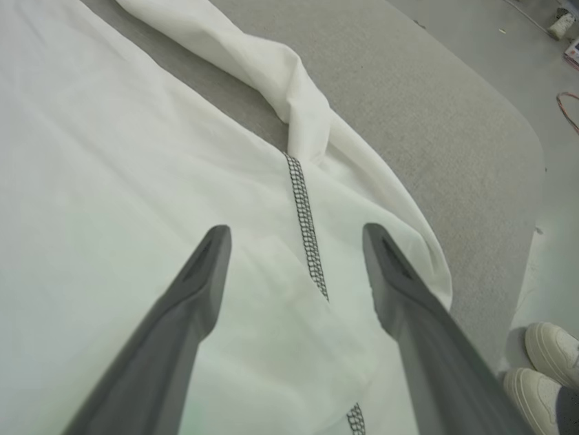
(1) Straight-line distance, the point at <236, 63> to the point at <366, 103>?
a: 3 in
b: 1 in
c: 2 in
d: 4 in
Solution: d: 4 in
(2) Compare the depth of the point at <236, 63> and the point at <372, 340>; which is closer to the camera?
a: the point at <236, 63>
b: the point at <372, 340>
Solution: b: the point at <372, 340>
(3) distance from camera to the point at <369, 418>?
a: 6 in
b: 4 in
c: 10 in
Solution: a: 6 in
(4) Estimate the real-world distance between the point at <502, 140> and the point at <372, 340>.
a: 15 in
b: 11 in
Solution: b: 11 in
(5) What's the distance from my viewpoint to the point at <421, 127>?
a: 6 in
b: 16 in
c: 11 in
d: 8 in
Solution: c: 11 in
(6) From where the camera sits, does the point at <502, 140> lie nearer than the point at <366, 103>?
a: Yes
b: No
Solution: b: No
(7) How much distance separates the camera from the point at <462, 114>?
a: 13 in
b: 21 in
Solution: a: 13 in
